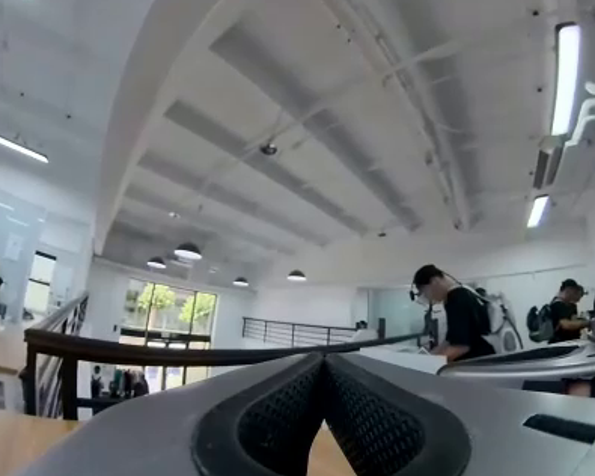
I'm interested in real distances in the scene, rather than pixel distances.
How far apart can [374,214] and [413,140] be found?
271.2cm

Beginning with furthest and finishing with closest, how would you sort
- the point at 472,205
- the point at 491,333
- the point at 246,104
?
the point at 472,205, the point at 246,104, the point at 491,333

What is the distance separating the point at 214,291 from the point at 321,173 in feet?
17.218

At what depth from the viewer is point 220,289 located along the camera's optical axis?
23.605 ft

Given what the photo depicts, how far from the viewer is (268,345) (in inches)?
275.92

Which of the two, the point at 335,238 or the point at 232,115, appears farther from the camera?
the point at 335,238

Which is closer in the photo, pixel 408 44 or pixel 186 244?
pixel 408 44

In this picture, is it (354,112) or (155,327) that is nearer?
(354,112)

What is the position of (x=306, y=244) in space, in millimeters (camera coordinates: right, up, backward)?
(295, -222, -7436)

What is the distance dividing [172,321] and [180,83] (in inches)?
258.37

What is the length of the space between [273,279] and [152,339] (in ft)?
14.265

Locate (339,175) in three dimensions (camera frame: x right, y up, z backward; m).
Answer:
(0.786, 1.186, -4.163)

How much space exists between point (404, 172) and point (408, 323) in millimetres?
4397

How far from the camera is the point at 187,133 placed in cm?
334.5

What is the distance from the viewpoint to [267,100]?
275.0cm

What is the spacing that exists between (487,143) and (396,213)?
2.508m

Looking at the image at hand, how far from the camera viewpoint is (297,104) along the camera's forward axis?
262.9 cm

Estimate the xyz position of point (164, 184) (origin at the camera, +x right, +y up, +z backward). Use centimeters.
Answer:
(-295.1, 118.8, -468.0)

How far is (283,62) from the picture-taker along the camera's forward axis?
84.92 inches

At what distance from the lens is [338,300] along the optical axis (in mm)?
6528

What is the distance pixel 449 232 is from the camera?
501.0 cm

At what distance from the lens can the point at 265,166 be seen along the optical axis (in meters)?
4.067

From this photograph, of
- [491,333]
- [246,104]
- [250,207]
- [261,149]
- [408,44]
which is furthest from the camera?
[250,207]
